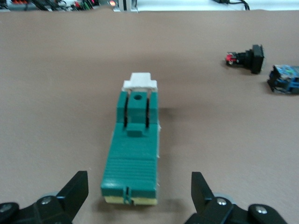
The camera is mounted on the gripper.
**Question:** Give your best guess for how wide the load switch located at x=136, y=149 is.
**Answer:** roughly 0.045 meters

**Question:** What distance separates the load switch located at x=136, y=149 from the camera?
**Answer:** The camera is 0.162 meters from the load switch located at x=136, y=149.

